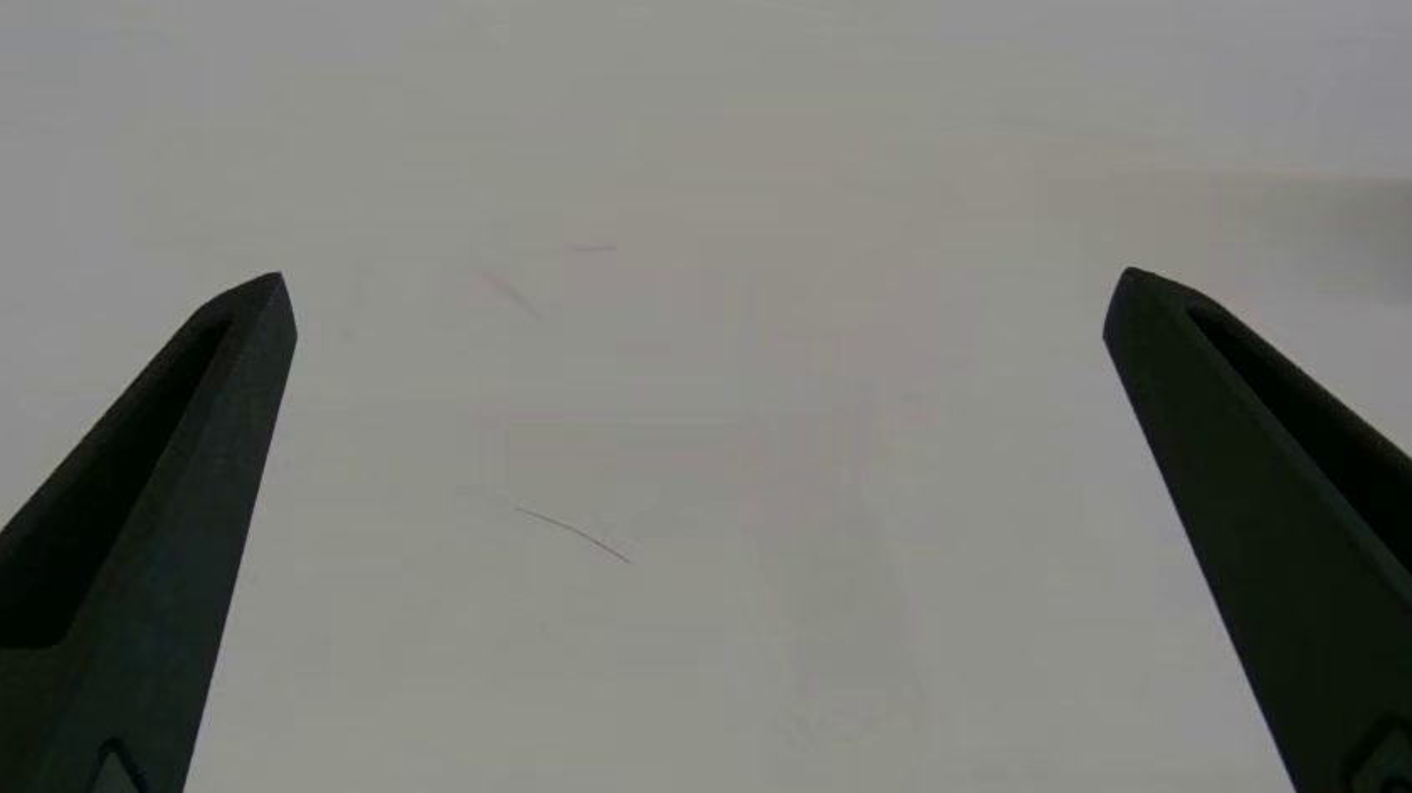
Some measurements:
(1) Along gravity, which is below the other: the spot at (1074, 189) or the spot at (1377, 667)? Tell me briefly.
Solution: Of the spot at (1074, 189) and the spot at (1377, 667), the spot at (1074, 189) is lower.
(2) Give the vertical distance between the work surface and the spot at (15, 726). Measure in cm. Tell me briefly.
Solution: Measured up from the work surface, the spot at (15, 726) is at 13.0 cm.
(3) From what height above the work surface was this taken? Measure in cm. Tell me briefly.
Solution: The lens's height over the work surface is 19.3 cm.
